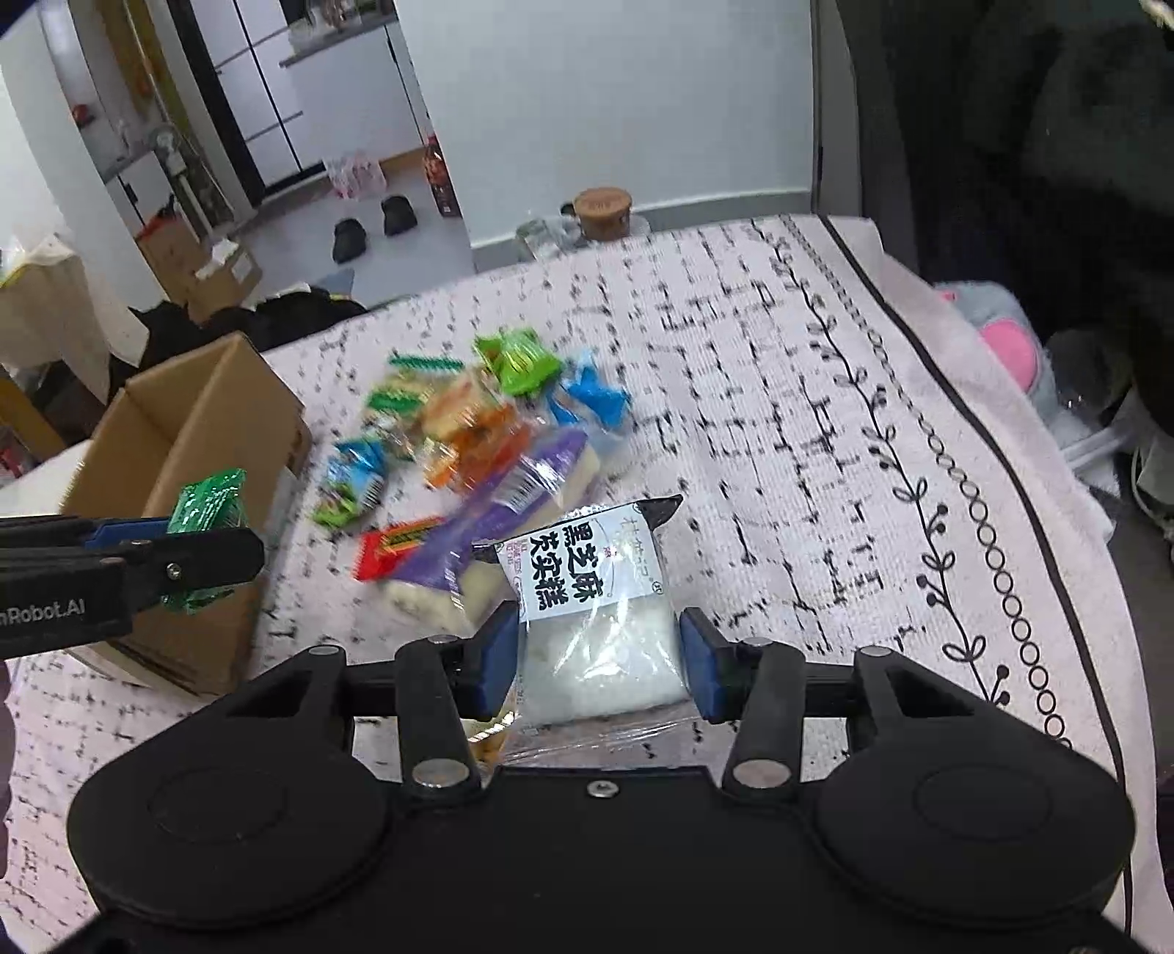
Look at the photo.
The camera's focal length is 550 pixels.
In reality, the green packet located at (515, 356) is 3 cm wide.
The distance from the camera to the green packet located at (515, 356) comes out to 31 cm.
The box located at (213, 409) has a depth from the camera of 25 cm.
